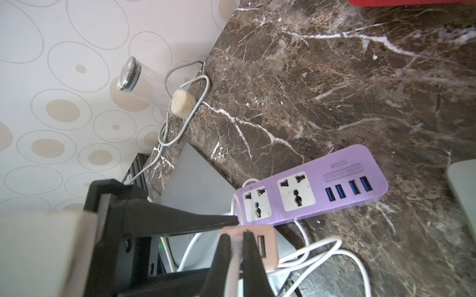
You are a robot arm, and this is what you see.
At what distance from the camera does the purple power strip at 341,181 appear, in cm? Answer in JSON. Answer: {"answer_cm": 16.3}
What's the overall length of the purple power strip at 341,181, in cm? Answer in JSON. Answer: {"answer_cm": 14.8}
